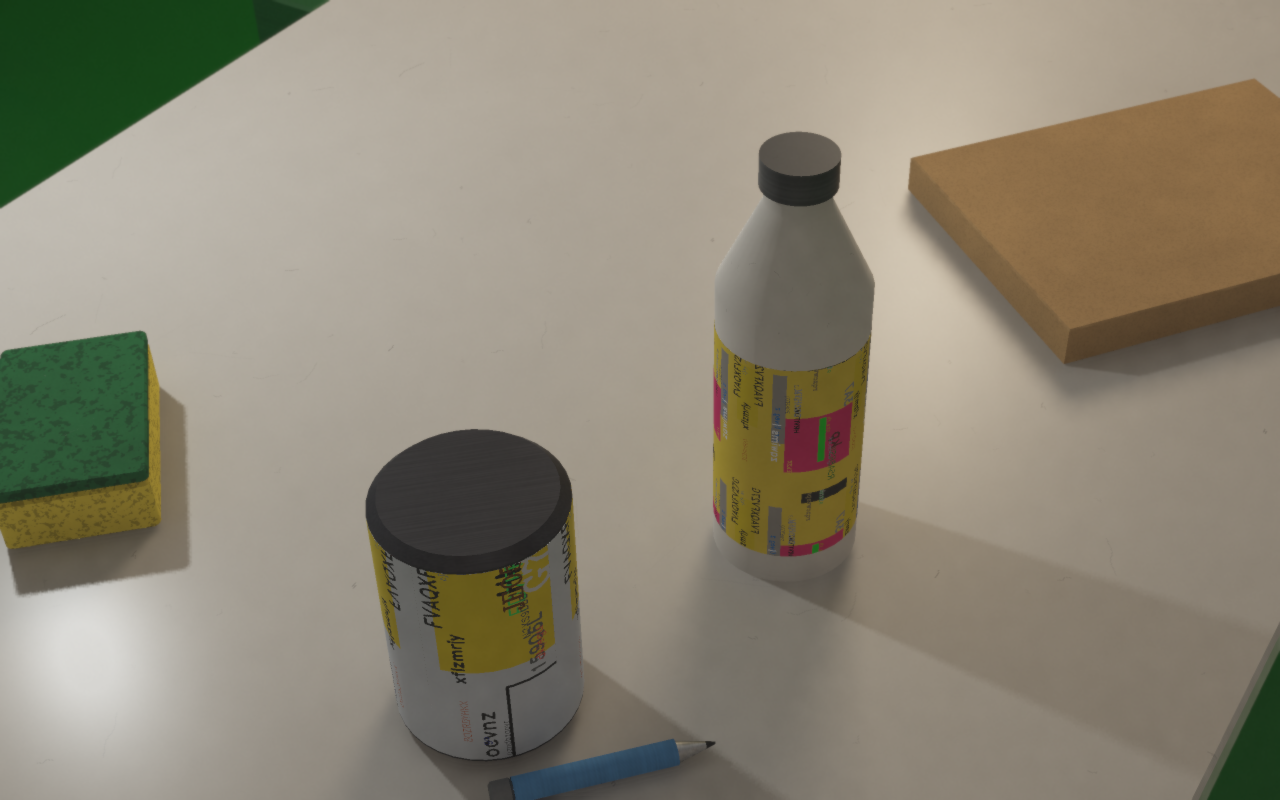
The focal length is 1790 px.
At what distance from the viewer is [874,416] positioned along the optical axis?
0.829m

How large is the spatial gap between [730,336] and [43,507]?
0.308 meters

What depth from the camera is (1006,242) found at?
35.28 inches

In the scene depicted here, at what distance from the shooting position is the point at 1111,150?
37.74 inches

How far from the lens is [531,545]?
61.7 cm

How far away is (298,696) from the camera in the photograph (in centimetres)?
70.8

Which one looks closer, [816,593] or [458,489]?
[458,489]

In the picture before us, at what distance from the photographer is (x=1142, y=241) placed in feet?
2.934

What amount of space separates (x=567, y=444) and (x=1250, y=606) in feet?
0.996

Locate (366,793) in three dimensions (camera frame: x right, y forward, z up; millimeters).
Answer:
(-103, 671, -148)

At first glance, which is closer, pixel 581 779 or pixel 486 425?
pixel 581 779

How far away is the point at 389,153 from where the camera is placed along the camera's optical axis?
101.2 cm

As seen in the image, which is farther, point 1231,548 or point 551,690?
point 1231,548

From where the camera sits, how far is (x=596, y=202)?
96.9 cm

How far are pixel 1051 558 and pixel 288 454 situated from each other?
34.4cm

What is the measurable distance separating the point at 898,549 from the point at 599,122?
375mm

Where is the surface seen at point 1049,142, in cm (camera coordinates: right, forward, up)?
(22.1, 96.6, 13.9)
